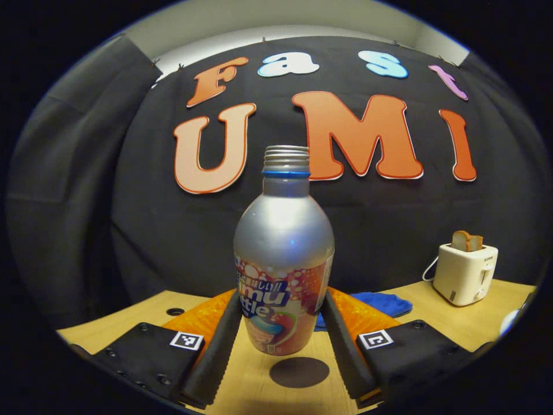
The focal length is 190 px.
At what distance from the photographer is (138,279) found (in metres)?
0.491

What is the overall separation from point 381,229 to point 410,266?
0.640 feet

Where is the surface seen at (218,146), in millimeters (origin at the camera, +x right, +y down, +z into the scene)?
(-166, -197, 482)

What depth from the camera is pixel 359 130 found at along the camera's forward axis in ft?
1.452

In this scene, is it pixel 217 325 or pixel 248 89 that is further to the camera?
pixel 248 89

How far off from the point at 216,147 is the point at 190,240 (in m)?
0.312

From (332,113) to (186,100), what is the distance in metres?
0.547

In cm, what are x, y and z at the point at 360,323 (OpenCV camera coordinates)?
(4.9, 7.7, 8.0)

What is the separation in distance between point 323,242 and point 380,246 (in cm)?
44.8

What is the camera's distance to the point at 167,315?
1.093ft

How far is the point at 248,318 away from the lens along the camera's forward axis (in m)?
0.110

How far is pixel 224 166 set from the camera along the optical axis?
1.558 feet

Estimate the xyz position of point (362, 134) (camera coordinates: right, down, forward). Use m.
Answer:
(0.241, -0.236, 0.441)

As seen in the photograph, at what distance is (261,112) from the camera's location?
1.548 feet

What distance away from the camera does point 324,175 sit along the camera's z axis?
17.67 inches

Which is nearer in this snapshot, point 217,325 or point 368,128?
point 217,325

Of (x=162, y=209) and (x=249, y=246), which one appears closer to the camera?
(x=249, y=246)

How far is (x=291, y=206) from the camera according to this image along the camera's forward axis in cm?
9.6

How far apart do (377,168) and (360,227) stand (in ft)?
0.617

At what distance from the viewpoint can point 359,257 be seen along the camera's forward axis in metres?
0.446

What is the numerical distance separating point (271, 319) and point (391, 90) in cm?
78.3
